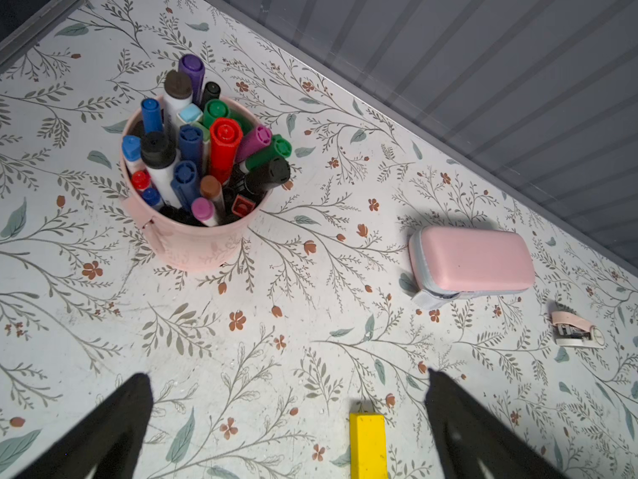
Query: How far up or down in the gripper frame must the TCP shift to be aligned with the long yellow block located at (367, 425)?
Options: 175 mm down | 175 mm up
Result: 175 mm down
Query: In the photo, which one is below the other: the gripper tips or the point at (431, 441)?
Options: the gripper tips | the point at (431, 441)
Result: the point at (431, 441)
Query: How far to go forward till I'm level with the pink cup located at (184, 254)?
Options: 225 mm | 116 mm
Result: 116 mm
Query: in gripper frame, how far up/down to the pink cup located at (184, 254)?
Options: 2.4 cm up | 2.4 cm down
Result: 2.4 cm down
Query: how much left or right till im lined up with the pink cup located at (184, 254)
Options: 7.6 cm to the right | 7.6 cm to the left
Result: 7.6 cm to the left
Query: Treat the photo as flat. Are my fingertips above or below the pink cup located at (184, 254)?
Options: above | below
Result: below
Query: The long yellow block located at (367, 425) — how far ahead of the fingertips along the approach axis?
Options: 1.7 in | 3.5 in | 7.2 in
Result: 3.5 in
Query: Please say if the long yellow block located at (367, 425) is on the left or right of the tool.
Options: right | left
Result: right
